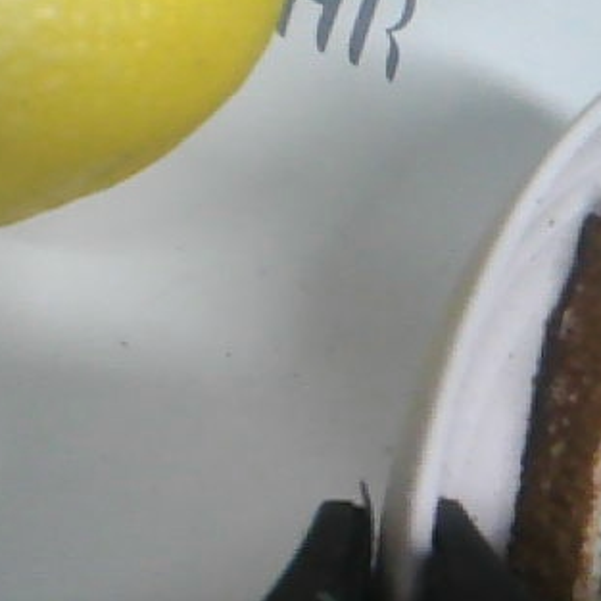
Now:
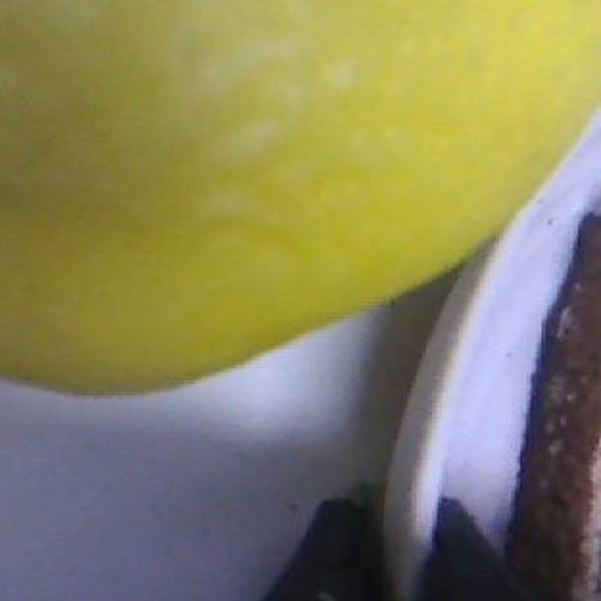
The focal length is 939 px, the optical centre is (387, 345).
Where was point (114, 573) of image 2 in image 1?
out of view
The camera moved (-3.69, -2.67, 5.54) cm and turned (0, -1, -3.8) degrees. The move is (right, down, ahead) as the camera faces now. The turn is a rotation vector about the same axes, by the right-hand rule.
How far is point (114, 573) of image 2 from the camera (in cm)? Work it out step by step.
Match in image 1: out of view, so can't triangulate
Depth ≈ 11.1 cm
